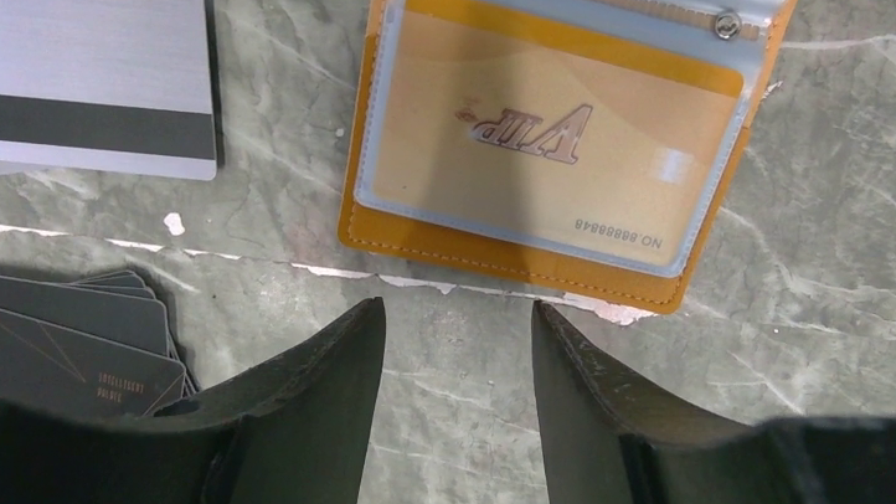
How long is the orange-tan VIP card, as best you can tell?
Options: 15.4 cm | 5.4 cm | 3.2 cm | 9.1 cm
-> 9.1 cm
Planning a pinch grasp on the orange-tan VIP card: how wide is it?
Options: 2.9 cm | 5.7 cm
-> 5.7 cm
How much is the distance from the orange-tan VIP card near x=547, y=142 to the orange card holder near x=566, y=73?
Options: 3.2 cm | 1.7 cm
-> 1.7 cm
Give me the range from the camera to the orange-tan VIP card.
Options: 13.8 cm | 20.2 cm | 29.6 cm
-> 13.8 cm
